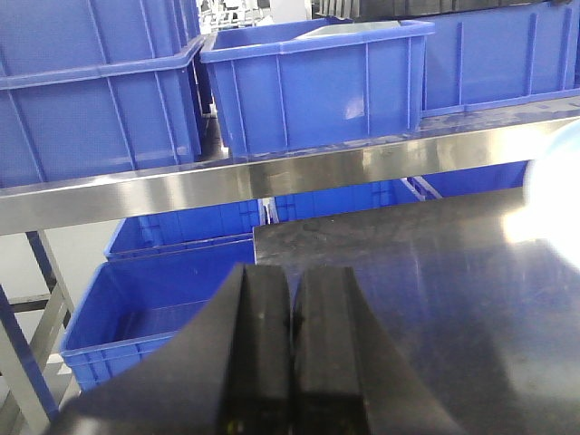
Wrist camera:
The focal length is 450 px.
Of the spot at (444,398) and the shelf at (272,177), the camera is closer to the spot at (444,398).
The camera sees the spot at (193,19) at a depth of 0.877 metres.
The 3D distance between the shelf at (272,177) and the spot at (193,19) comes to 0.416 metres.
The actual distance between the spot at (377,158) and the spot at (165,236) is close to 0.936 metres.
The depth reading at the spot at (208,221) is 1.425 metres.
